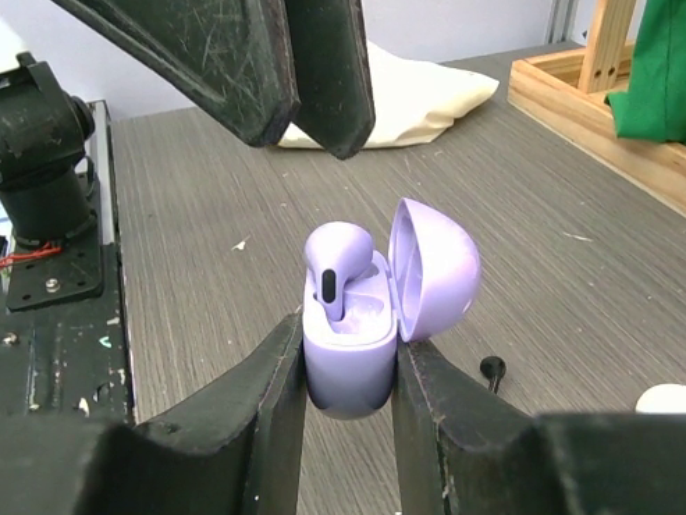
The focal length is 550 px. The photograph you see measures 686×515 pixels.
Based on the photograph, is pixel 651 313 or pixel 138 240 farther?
pixel 138 240

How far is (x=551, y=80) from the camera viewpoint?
610 millimetres

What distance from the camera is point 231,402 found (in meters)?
0.09

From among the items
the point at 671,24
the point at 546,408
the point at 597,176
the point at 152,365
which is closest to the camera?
the point at 546,408

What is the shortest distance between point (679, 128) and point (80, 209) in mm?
531

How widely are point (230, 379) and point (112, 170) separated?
0.56 metres

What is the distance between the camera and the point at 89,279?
1.444 ft

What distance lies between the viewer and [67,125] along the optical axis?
0.42 meters

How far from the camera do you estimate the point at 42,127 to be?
40.7cm

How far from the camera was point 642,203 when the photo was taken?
0.50 meters

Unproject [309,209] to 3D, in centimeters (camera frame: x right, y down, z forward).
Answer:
(-3.1, -4.5, 51.9)

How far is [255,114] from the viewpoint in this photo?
111 millimetres

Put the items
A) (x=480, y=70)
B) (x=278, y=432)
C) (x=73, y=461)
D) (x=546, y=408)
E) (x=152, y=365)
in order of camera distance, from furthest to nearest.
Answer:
(x=480, y=70) → (x=152, y=365) → (x=546, y=408) → (x=278, y=432) → (x=73, y=461)

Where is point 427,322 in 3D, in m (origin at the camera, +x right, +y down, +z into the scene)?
(0.017, 0.013, 0.110)

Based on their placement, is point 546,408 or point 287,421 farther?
point 546,408

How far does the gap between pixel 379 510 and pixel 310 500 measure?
3.8 centimetres

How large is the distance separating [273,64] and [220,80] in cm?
1.3

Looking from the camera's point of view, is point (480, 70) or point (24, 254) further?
point (480, 70)

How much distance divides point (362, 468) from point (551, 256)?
24.5cm

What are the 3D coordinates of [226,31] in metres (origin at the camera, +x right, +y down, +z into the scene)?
(-0.024, -0.046, 0.113)

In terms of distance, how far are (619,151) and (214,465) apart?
1.891 feet

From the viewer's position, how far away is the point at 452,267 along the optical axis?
4.34 inches

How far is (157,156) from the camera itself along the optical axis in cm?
61.7
